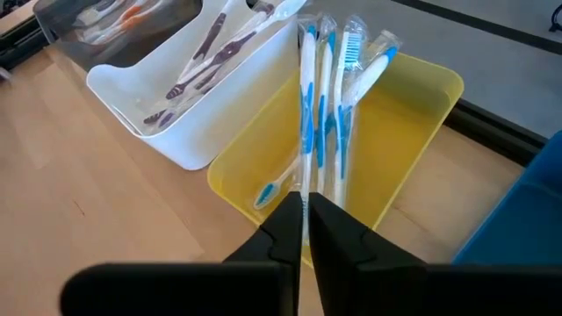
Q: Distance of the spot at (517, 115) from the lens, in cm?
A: About 114.5 centimeters.
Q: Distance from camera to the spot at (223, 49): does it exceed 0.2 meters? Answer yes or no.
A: Yes.
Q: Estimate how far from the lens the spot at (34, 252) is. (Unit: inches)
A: About 11.5 inches.
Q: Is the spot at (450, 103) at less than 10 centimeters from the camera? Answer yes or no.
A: No.
